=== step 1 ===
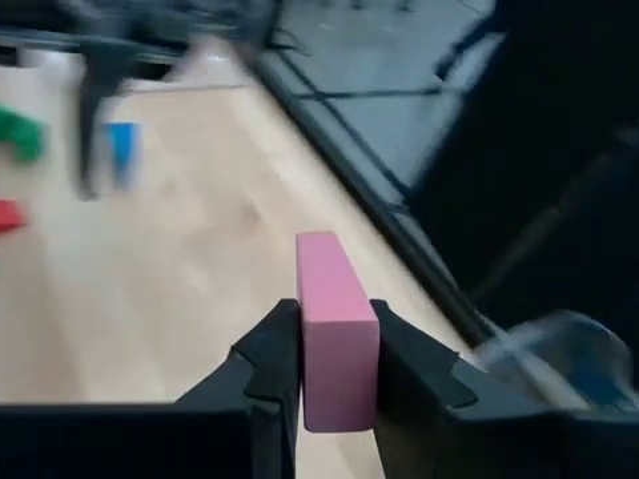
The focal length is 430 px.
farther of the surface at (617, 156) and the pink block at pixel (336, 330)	The surface at (617, 156)
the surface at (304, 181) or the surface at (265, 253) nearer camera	The surface at (265, 253)
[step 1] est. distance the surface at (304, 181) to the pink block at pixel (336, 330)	15.8 in
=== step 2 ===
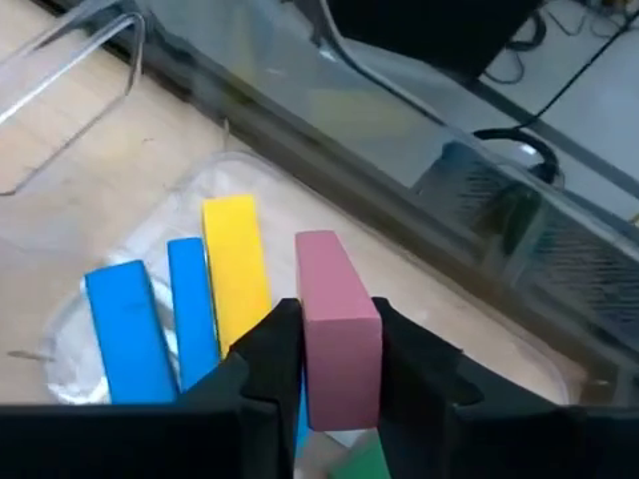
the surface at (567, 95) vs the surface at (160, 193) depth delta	52.3 in
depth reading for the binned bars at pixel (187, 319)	6.6 in
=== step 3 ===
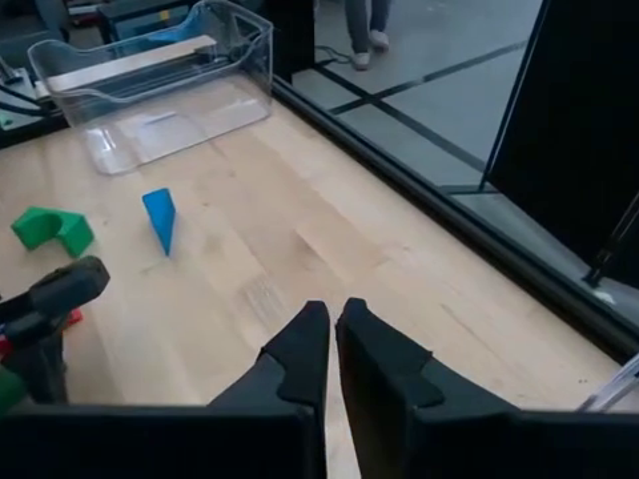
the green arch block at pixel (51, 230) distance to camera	15.5 in
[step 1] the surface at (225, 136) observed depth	19.3 in
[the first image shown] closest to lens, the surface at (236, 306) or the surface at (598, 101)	The surface at (236, 306)
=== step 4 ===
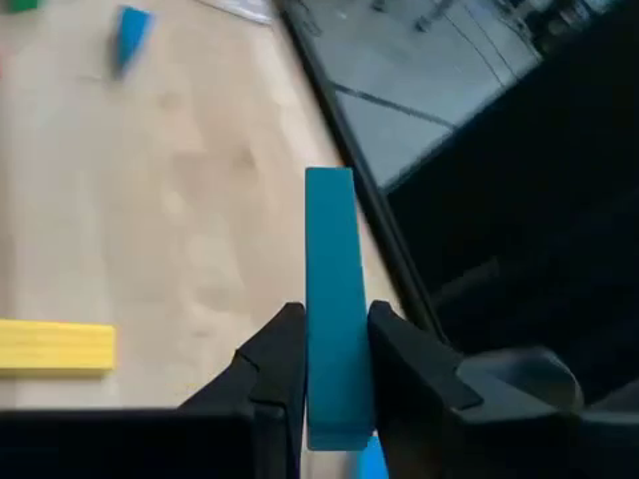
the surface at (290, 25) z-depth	21.5 in
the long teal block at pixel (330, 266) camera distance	4.5 in
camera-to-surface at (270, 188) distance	15.0 in
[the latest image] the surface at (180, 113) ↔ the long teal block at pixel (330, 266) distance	11.6 in
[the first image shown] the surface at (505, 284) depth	57.4 in
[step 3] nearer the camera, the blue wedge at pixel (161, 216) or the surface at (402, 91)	The blue wedge at pixel (161, 216)
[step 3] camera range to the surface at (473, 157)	73.6 in
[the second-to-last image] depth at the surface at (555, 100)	52.1 in
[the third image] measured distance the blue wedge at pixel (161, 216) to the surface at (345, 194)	7.0 in
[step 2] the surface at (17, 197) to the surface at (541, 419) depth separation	5.9 in
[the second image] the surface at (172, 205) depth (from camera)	8.3 in
